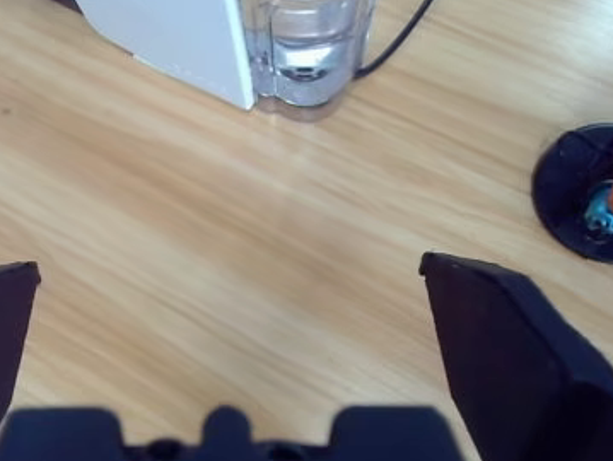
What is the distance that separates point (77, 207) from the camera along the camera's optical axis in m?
0.425

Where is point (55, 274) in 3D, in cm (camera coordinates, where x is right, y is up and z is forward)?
(-21.3, -3.6, 40.7)

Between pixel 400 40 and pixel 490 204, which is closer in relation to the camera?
pixel 490 204

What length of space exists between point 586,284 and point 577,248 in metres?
0.028

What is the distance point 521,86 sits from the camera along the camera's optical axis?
45.7 centimetres

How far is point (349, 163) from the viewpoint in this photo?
43.8cm

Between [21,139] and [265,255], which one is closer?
[265,255]

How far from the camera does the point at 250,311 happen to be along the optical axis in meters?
0.398

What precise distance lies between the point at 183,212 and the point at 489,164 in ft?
0.817

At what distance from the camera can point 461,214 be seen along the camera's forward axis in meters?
0.424

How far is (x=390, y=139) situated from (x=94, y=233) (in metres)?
0.260

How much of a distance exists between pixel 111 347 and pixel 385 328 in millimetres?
218

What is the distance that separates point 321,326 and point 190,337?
0.343 ft

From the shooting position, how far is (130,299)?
40.0cm

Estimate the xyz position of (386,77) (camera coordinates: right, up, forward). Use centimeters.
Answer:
(6.6, 12.7, 46.1)

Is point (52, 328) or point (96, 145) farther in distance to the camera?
point (96, 145)

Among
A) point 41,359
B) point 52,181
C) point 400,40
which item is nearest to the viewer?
point 41,359

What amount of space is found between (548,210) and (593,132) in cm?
7.3

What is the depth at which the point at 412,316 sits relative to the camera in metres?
0.399

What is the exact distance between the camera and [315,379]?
0.382m

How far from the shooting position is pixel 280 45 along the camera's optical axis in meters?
0.361

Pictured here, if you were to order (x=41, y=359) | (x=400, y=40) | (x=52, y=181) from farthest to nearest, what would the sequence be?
(x=400, y=40), (x=52, y=181), (x=41, y=359)

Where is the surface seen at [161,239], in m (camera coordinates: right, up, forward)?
(-0.121, -0.007, 0.416)
